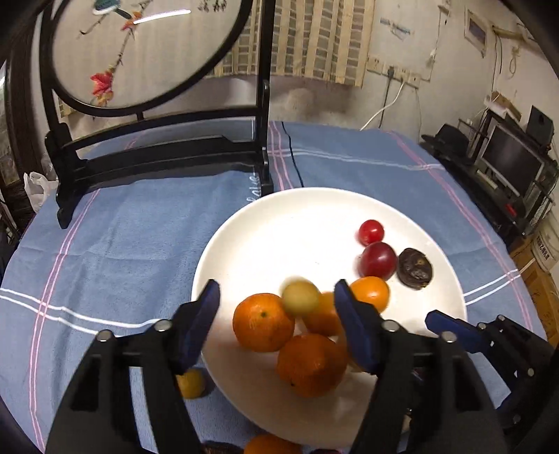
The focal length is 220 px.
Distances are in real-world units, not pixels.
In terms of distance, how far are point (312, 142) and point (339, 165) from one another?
9.1cm

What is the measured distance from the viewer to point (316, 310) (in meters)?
0.14

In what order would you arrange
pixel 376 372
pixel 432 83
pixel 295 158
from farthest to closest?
pixel 432 83 > pixel 295 158 > pixel 376 372

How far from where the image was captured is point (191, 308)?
0.284ft

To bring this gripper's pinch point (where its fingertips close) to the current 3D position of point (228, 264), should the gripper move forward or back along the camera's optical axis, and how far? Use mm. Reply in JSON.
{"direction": "forward", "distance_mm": 53}

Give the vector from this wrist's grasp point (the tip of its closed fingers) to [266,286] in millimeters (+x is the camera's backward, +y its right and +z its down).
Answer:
(-55, -8, 15)

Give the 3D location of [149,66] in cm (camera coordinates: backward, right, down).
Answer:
(-17.3, -15.8, -20.4)

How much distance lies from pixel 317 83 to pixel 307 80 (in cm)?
4.9

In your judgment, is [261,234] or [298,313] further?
[261,234]

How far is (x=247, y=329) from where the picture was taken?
0.13 meters

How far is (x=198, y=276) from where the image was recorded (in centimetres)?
15.3

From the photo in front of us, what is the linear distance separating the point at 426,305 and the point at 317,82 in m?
0.96

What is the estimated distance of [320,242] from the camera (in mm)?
224

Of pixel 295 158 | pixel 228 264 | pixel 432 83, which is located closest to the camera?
pixel 228 264

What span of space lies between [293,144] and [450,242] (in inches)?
13.13

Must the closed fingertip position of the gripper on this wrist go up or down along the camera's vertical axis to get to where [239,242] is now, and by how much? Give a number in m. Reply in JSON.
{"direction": "up", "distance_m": 0.023}

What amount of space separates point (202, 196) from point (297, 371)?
0.796ft

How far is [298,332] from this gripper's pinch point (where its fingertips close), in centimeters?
5.7

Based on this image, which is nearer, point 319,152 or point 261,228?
point 261,228

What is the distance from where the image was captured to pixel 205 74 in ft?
0.68

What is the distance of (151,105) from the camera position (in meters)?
0.21

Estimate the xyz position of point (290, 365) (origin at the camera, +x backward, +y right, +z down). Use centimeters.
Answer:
(-10.5, 0.8, 7.8)

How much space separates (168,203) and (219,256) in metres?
0.14

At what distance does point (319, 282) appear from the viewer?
19.2 cm

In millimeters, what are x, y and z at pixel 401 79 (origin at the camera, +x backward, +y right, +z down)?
(-748, 635, -760)

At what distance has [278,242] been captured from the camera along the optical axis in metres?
0.22

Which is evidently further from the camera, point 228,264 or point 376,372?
point 228,264
